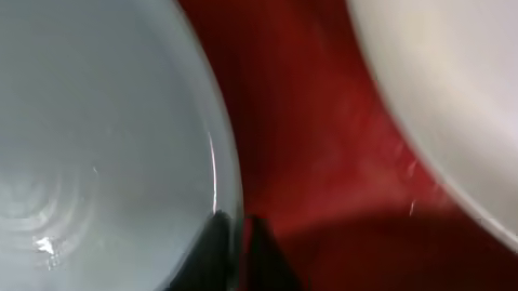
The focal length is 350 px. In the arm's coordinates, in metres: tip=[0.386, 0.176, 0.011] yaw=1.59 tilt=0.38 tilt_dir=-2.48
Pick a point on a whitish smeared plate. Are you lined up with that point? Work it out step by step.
Whitish smeared plate: at (478, 48)
Going straight down, the gripper lands at: (246, 206)
Offset right in the image ≈ 0.058 m
Offset up in the image ≈ 0.049 m
Image right, in the arm's axes = (cos(yaw), sin(yaw)) = (cos(1.59), sin(1.59)) = (-0.019, 1.000)
Image up, in the arm's axes = (-sin(yaw), cos(yaw)) = (-1.000, -0.019)
Move = offset right × image right + offset up × image up = 0.058 × (-0.019, 1.000) + 0.049 × (-1.000, -0.019) = (-0.050, 0.057) m
Goal = tip + move = (0.386, 0.176) + (-0.050, 0.057) = (0.336, 0.233) m
Length of the move = √((-0.050)² + 0.057²) = 0.076 m
Lined up (within 0.02 m)? 0.076 ≥ 0.02, so no
